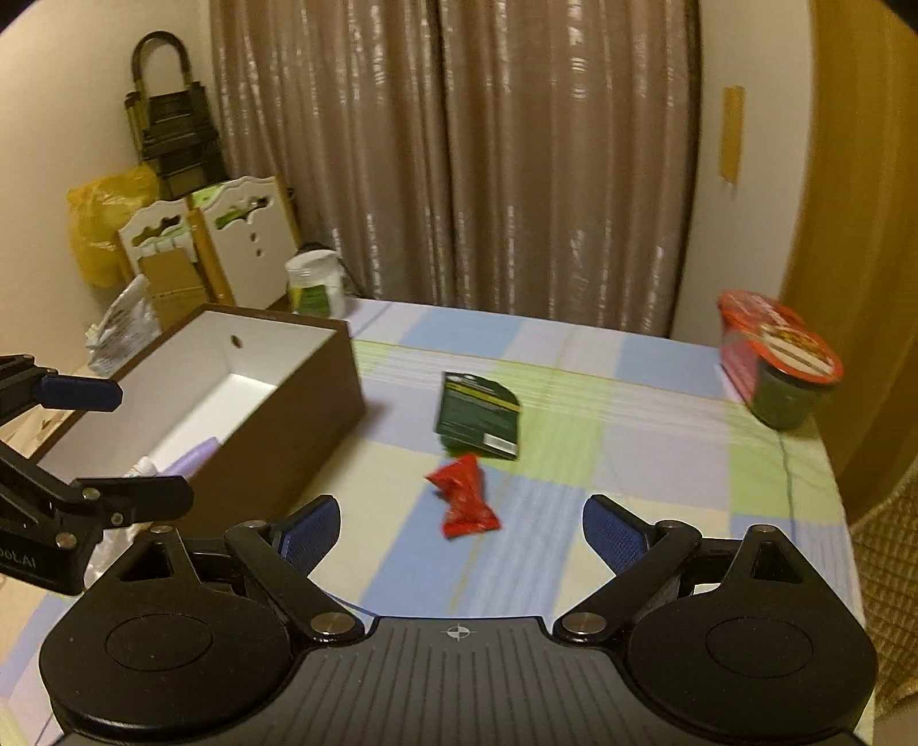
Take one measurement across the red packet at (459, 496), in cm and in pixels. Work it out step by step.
Physical span: about 6.4 cm
Endpoints: (448, 464), (473, 532)
Span in the image = sqrt((473 - 448)^2 + (532 - 464)^2) = 72 px
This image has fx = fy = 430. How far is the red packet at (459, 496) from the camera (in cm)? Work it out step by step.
Depth = focal length * physical span / span in the image = 430 * 6.4 / 72 = 38.2 cm
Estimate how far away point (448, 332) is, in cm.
60.5
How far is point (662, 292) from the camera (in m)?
1.33
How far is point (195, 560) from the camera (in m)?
0.07
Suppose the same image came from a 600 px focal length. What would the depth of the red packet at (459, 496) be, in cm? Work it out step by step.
Depth = focal length * physical span / span in the image = 600 * 6.4 / 72 = 53.3 cm
